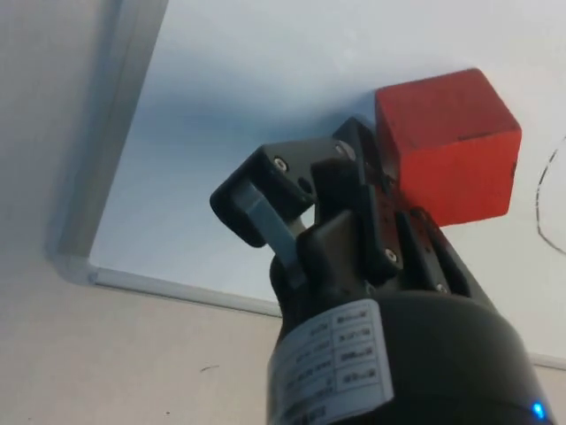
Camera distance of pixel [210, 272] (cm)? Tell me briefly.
Around 34.8 centimeters.

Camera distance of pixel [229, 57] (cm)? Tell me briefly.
Around 24.7 centimeters.

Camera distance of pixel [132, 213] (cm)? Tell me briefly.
Around 30.6 centimeters.

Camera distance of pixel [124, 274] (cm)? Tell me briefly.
Around 33.8 centimeters.

